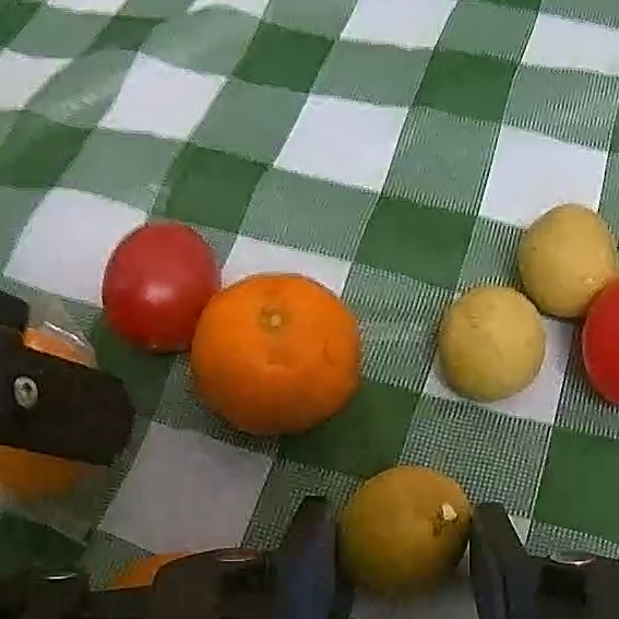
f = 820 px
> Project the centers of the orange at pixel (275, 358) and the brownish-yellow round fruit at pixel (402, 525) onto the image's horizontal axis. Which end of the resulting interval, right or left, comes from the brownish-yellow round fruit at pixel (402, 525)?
Right
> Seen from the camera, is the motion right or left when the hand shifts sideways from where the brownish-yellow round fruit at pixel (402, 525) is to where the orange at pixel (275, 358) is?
Left
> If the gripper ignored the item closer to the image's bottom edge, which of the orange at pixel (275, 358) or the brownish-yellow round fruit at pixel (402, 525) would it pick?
The orange
